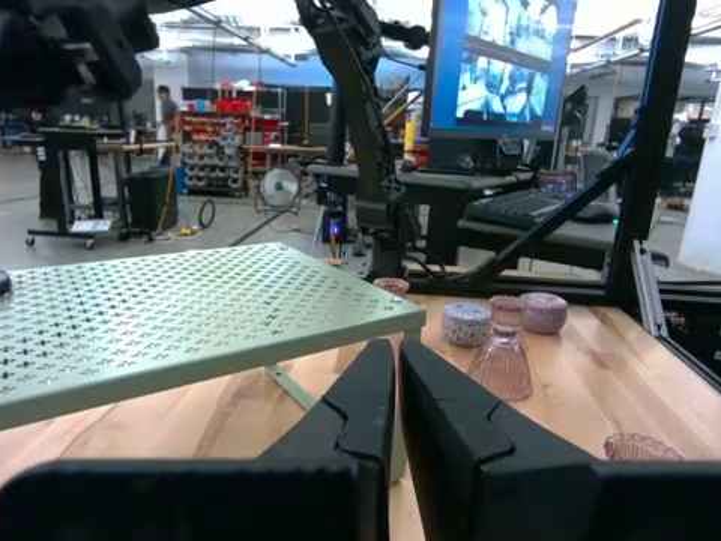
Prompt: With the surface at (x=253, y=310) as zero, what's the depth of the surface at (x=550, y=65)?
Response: 84 cm

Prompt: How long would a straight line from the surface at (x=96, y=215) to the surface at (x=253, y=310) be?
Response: 378 cm

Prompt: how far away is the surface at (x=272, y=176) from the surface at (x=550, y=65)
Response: 344 cm

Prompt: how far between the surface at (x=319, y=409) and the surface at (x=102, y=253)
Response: 353 cm

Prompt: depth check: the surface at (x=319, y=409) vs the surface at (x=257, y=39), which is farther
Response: the surface at (x=257, y=39)

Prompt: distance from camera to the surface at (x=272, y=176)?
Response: 432 cm

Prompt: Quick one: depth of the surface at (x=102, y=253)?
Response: 317 cm

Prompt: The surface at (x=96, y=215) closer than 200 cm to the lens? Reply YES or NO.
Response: NO

